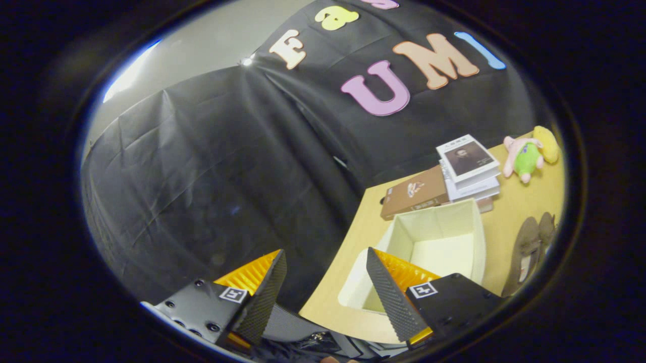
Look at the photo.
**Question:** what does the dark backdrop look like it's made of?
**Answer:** It looks like wrinkled black fabric.

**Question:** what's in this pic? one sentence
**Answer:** A fisheye view from a two-fingered gripper facing a light wood table with an open cream bin, boxes, a plush toy and shoes, in front of a black cloth backdrop with colorful letters.

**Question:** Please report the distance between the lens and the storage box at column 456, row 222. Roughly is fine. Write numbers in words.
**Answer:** thirty centimetres

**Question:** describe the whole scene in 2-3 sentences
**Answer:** Two black and orange gripper fingers reach in from the bottom of a round fisheye view. On the right is a pale wooden table with an open cream bin, a brown box, a stack of white boxes or books, a pink, green and yellow plush toy, and a pair of dark shoes. Behind it hangs a wrinkled black sheet with large colorful letters on it.

